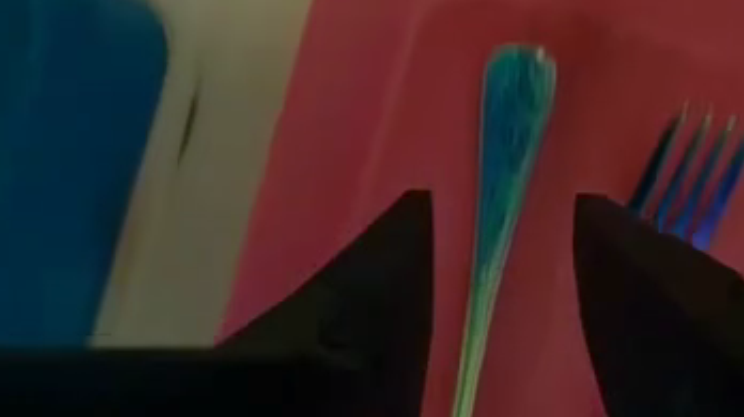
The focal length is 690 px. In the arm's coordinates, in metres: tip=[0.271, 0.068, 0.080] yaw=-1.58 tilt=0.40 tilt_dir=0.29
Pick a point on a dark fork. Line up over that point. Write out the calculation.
Dark fork: at (689, 210)
Going straight down, the gripper lands at: (534, 186)
Offset right in the image ≈ 0.044 m
Offset up in the image ≈ -0.007 m
Image right, in the arm's axes = (cos(yaw), sin(yaw)) = (cos(-1.58), sin(-1.58)) = (-0.009, -1.000)
Image up, in the arm's axes = (-sin(yaw), cos(yaw)) = (1.000, -0.009)
Move = offset right × image right + offset up × image up = 0.044 × (-0.009, -1.000) + (-0.007) × (1.000, -0.009) = (-0.007, -0.044) m
New position = tip + move = (0.271, 0.068) + (-0.007, -0.044) = (0.264, 0.024) m
Length of the move = √((-0.007)² + (-0.044)²) = 0.045 m
Already lined up (within 0.02 m)? 0.045 ≥ 0.02, so no
